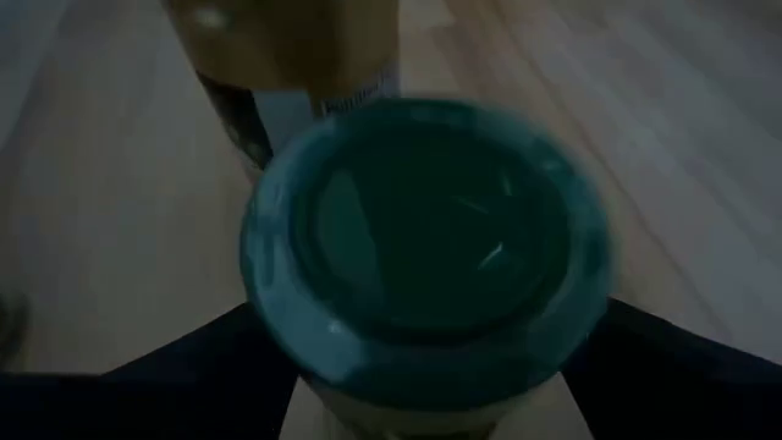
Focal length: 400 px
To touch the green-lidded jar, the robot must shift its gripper 0.2 inches to the left, 1.2 inches up and 1.5 inches back.
